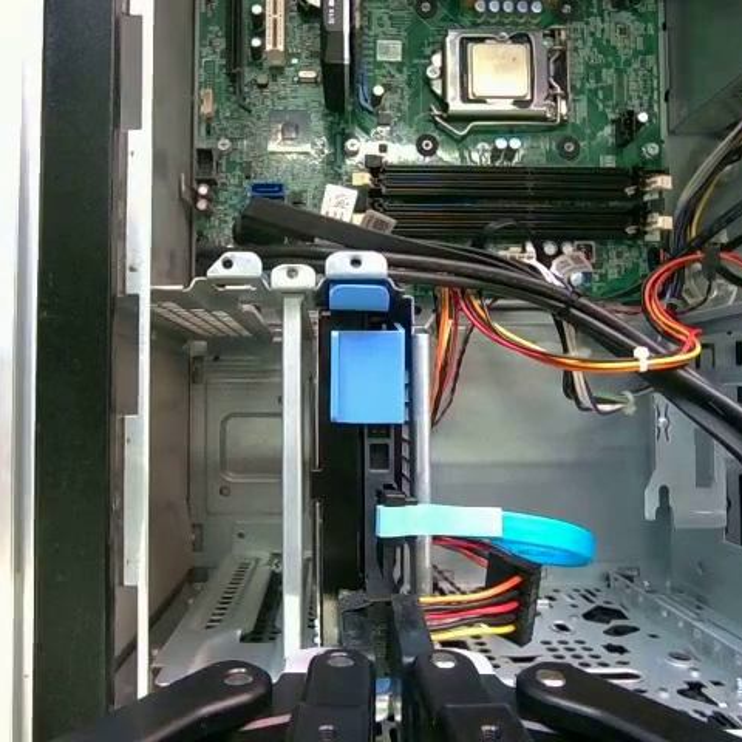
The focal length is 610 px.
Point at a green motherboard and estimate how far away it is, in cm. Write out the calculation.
Location: (269, 130)
Edge pixels: (198, 122), (660, 122)
Size in the image = 660 - 198 = 462 px
Actual size ≈ 24.3 cm
Distance from the camera = focal length × actual size / size in the image = 610 × 24.3 / 462 = 32.1 cm
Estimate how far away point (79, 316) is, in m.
0.153
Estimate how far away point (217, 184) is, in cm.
31.2
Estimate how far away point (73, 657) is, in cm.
15.0
